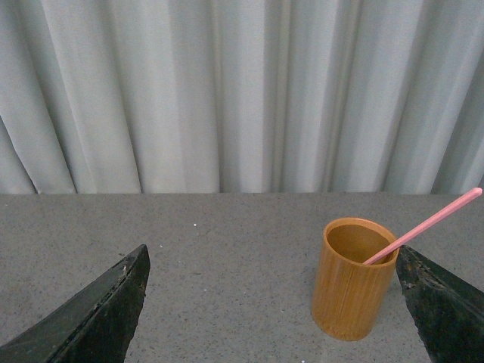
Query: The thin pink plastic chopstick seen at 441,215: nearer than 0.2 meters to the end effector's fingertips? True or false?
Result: false
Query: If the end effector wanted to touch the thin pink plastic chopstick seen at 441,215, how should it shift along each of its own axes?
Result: right: 0.183 meters, then down: 0.099 meters, then forward: 0.159 meters
